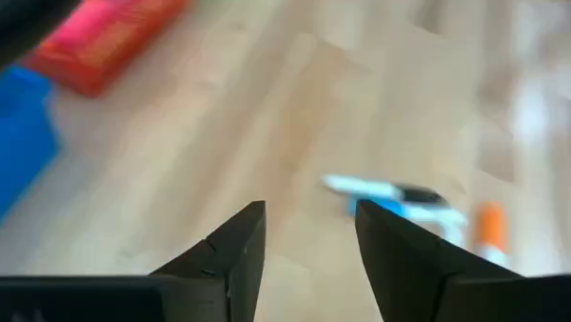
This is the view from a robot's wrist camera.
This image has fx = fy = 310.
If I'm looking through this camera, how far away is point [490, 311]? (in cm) 4.7 centimetres
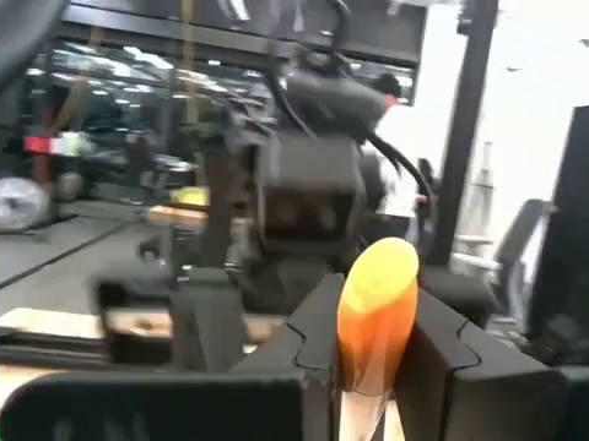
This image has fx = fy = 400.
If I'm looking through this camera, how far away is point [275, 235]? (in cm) 19.1 centimetres
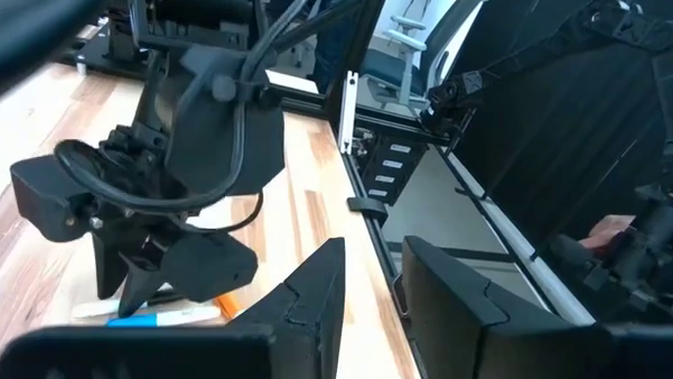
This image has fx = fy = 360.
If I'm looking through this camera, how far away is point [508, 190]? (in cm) 232.2 centimetres
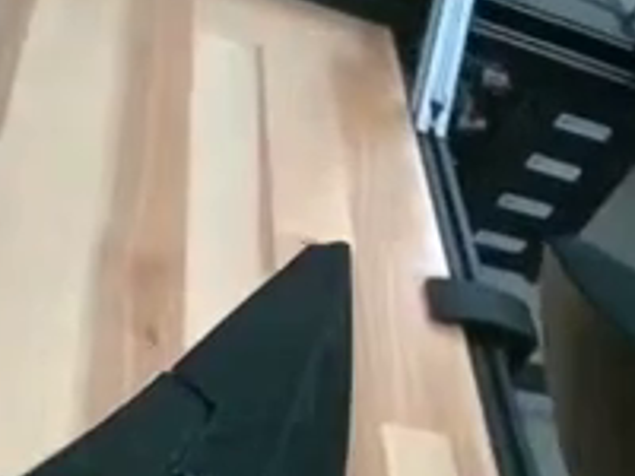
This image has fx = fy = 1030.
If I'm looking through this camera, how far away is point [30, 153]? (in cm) 47.1 centimetres
